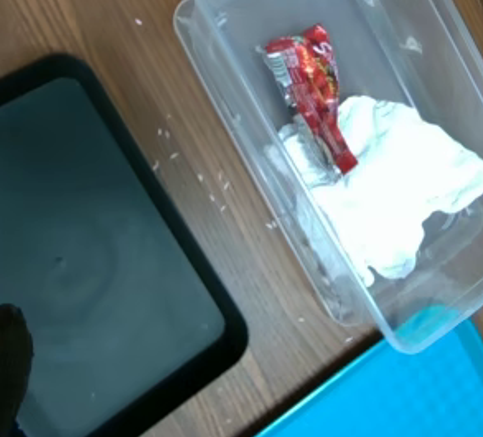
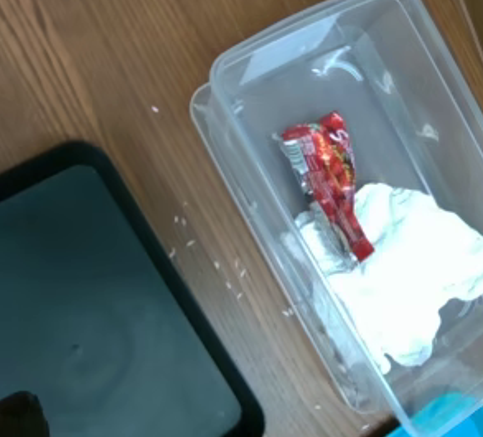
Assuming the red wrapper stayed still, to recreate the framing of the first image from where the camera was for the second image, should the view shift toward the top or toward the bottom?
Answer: toward the bottom
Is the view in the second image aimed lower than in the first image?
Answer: no
